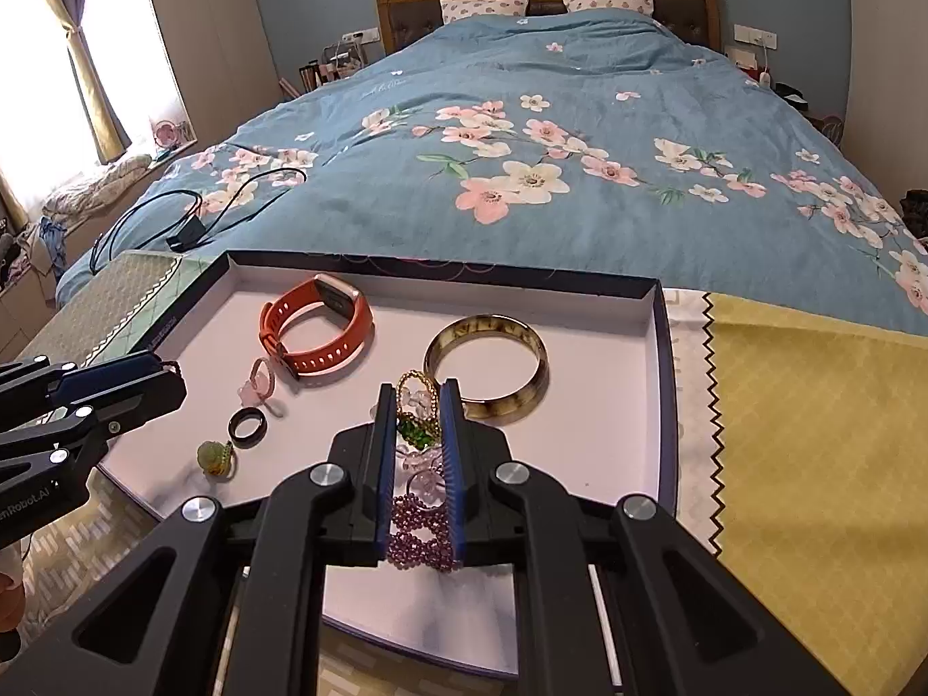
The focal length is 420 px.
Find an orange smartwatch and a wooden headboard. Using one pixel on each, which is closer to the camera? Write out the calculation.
Orange smartwatch: pixel (336, 294), depth ≈ 24.0 cm
Wooden headboard: pixel (684, 1), depth ≈ 123.2 cm
Comparison: 24.0 < 123.2
Closer: orange smartwatch
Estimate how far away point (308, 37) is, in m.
2.275
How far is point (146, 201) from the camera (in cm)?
84.4
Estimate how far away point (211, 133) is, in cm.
219.7
